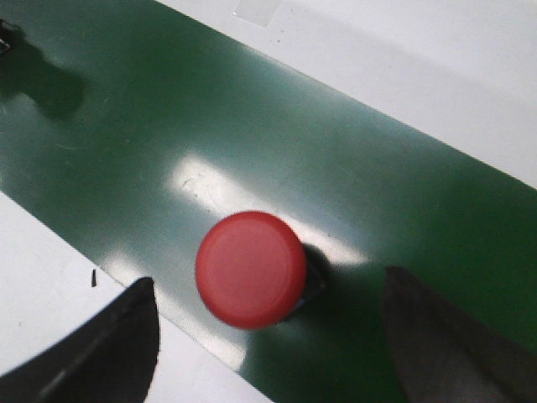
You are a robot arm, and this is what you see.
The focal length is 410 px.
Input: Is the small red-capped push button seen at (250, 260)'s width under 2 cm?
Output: no
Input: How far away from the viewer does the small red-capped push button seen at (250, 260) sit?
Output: 0.130 m
